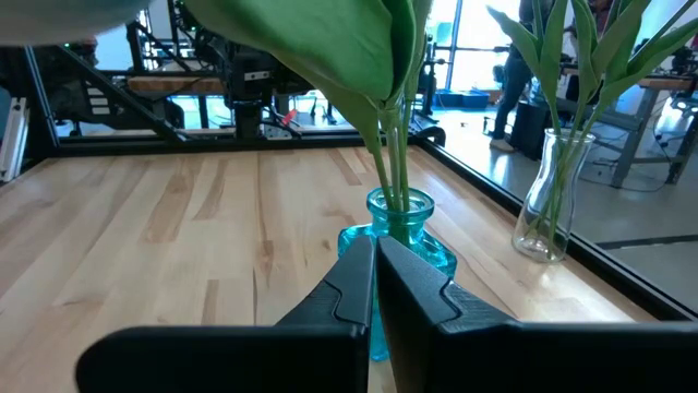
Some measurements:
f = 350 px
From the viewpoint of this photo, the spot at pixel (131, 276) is 35.0 cm away.
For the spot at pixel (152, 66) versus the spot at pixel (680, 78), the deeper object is the spot at pixel (680, 78).
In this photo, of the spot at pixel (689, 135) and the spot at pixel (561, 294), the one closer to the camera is the spot at pixel (561, 294).
